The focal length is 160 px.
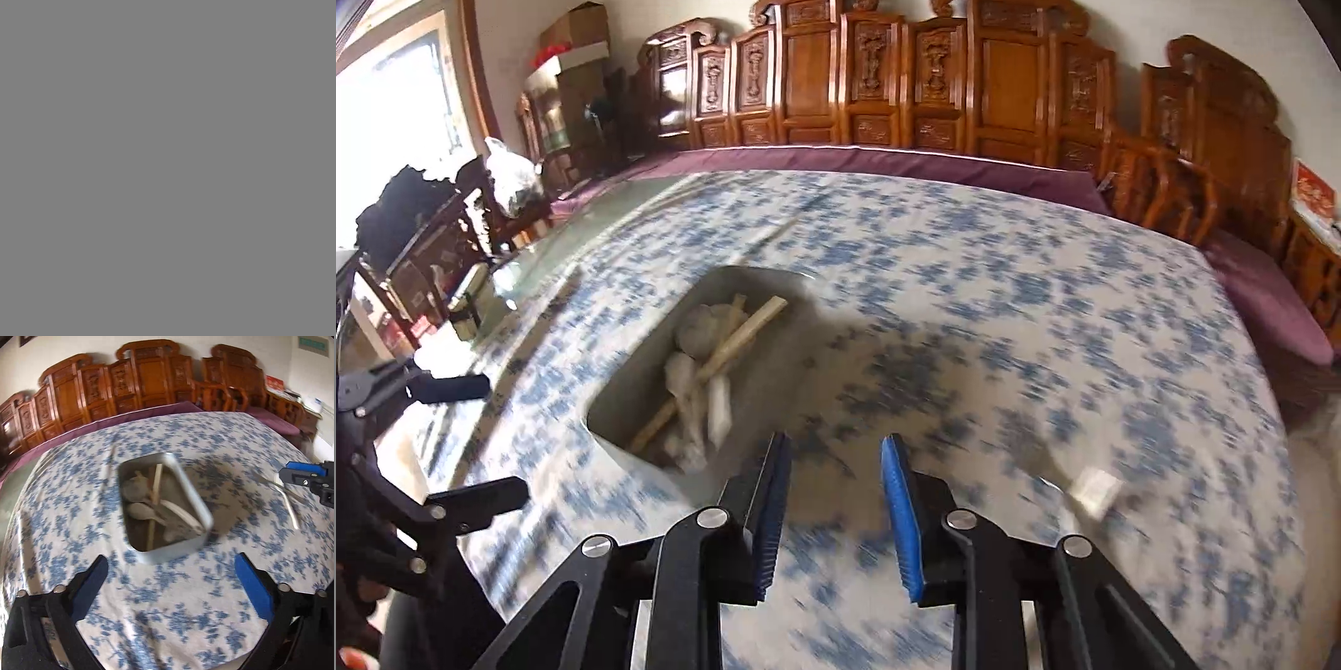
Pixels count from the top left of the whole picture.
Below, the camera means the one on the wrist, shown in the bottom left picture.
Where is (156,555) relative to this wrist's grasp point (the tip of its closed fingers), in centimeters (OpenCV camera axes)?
(-1.8, 2.8, 7.2)

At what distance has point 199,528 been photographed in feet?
0.827

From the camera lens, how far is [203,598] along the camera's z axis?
0.619 feet

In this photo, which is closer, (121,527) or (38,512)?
(121,527)

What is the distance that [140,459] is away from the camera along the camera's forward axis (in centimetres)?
32.3

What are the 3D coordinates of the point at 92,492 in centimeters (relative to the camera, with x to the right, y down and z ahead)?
(-17.6, -2.6, 34.3)

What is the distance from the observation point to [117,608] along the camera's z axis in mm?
184

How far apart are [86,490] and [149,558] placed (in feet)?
0.815

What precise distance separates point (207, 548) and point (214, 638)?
0.145 m

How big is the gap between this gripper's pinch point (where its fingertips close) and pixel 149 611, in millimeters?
125

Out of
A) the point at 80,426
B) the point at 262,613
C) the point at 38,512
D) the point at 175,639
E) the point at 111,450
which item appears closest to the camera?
the point at 262,613

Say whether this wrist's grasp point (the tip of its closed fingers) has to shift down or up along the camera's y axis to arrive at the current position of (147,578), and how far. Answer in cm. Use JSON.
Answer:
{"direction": "down", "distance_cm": 7.0}

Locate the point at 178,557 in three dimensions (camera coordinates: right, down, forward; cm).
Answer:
(1.8, 8.3, 23.2)

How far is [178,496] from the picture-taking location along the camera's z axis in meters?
0.314

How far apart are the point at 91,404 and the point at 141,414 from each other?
17.77 inches

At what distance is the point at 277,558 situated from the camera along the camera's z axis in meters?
0.211

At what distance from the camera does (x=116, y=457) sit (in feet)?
1.416

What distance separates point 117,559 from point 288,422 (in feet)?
5.324

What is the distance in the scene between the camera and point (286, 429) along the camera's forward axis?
2.712ft

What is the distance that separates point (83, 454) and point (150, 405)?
903 mm

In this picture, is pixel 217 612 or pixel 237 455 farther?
pixel 237 455

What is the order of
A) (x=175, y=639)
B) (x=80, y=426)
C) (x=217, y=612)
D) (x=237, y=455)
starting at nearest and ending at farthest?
(x=175, y=639) → (x=217, y=612) → (x=237, y=455) → (x=80, y=426)

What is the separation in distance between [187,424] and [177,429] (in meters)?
0.063

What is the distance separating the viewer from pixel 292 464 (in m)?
0.155

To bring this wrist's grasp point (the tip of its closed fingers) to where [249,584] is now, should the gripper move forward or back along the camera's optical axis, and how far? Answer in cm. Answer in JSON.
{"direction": "back", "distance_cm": 4.7}

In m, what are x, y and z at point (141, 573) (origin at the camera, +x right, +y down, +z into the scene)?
(-0.039, 0.105, 0.221)
